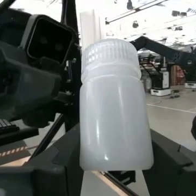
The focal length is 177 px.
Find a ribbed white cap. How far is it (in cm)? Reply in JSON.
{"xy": [110, 54], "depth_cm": 8.9}
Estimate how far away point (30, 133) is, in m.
0.859
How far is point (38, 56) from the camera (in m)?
0.185
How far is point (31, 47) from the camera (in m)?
0.179
